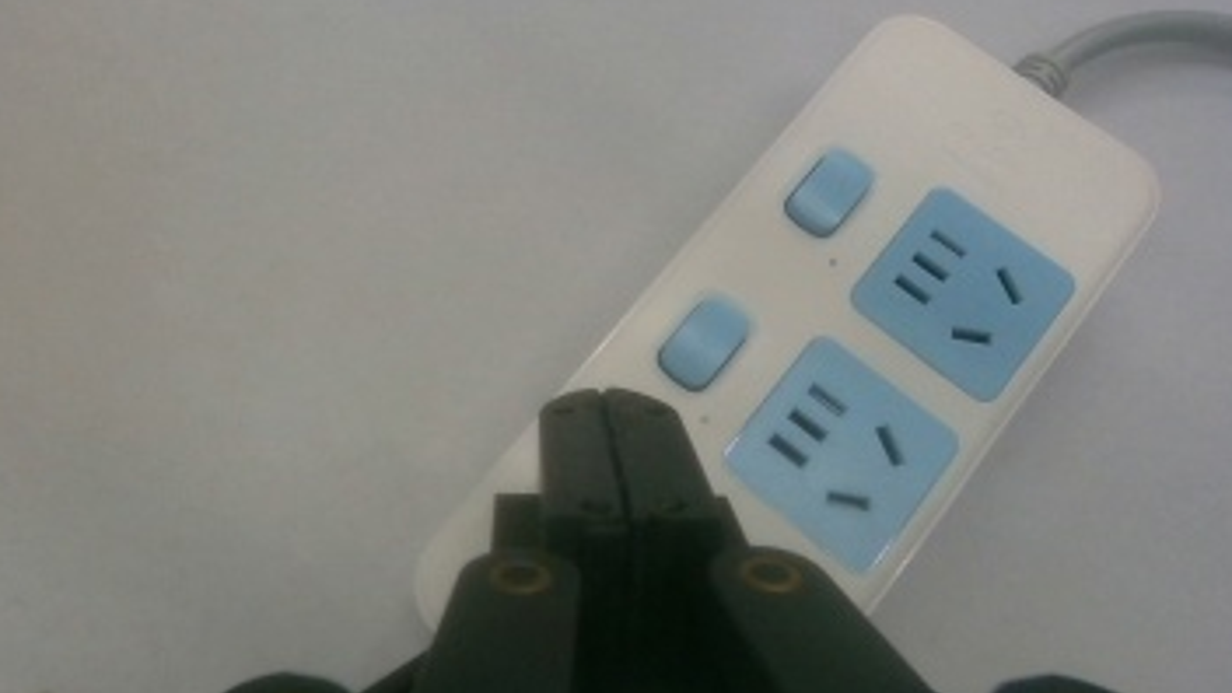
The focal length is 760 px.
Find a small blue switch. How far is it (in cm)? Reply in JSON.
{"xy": [708, 337], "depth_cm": 14.7}
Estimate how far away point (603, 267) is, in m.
0.183
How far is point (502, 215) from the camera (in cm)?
18.6
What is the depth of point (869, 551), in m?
0.140
